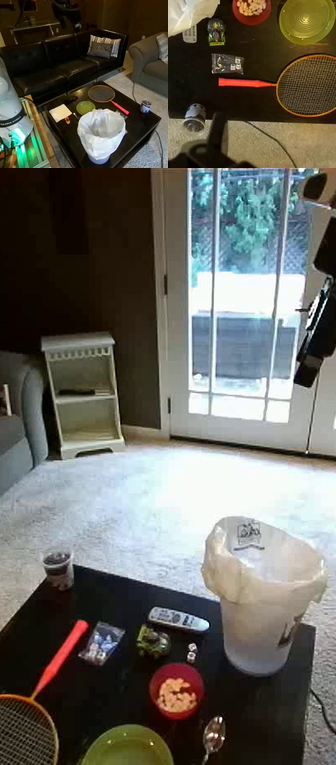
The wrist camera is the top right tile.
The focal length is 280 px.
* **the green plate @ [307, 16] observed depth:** 93 cm.
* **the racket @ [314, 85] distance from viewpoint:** 109 cm.
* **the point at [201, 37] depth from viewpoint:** 97 cm.
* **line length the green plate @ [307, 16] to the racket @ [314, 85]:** 29 cm.
